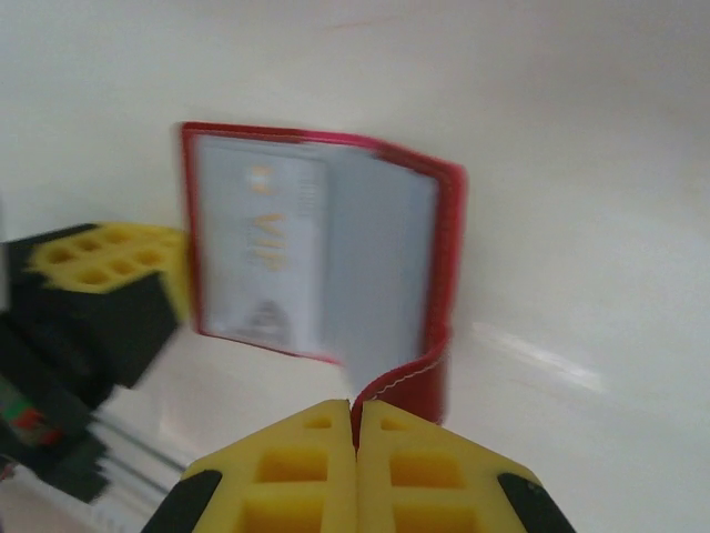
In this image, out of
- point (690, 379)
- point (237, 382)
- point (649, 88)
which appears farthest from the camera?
point (237, 382)

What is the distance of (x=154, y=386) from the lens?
0.262 meters

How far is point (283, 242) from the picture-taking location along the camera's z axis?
0.191 m

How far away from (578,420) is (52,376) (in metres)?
0.191

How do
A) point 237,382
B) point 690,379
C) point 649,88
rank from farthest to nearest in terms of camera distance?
point 237,382 → point 690,379 → point 649,88

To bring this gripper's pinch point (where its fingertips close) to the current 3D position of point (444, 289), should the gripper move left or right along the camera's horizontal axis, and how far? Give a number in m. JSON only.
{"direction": "right", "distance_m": 0.035}

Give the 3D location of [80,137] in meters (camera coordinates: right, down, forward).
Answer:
(-0.140, -0.066, 0.221)

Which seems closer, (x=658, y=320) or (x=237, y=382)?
(x=658, y=320)

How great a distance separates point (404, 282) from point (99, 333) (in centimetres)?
11.6

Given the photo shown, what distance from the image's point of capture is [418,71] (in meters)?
0.154

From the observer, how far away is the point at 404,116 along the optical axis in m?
0.161

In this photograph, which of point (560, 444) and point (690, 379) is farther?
point (560, 444)

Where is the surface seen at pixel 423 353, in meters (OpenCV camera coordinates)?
(0.029, 0.036, 0.183)

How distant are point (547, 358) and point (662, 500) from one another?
73 millimetres

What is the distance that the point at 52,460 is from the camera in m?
0.139

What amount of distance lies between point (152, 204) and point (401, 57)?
0.140m

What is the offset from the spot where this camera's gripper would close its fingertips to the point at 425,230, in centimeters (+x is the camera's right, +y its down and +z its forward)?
(2.7, -4.8, 7.4)

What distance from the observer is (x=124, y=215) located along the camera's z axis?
0.227 m

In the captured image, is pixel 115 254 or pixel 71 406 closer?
pixel 71 406

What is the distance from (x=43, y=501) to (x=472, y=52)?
449 millimetres

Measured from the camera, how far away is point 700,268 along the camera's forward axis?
0.465ft

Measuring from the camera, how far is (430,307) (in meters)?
0.177

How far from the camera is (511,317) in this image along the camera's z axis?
0.555 ft

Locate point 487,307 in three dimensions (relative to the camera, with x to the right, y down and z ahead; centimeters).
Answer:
(5.3, 1.6, 17.1)

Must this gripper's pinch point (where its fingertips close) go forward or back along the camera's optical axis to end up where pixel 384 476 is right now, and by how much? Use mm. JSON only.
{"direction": "back", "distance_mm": 31}

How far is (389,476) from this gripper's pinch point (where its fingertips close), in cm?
3.1

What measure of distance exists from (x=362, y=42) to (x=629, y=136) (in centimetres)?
9.6
